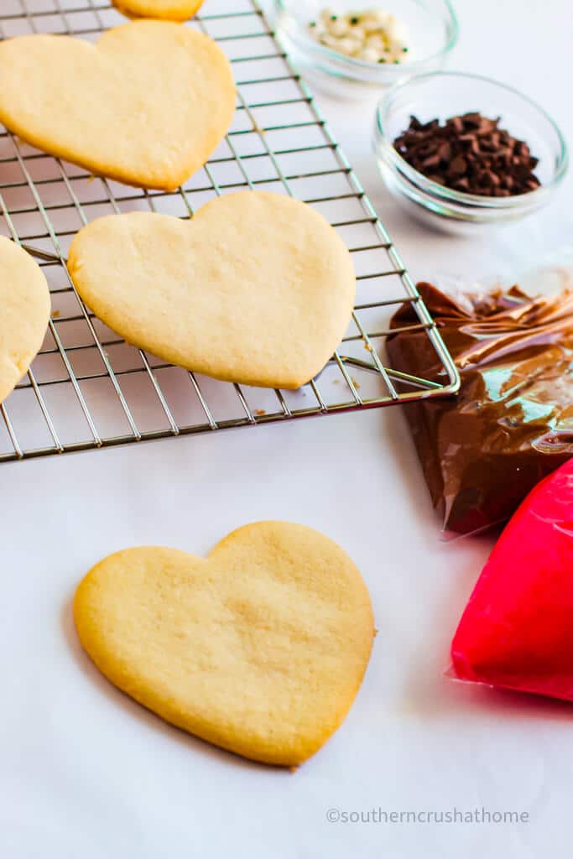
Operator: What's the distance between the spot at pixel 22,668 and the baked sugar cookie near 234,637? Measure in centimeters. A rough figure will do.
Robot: Roughly 6 cm in a straight line.
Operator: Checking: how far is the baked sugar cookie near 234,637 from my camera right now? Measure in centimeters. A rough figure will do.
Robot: Estimated at 37 cm.
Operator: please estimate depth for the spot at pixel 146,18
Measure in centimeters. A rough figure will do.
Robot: Looks like 49 cm.
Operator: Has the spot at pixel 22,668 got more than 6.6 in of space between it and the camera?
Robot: yes
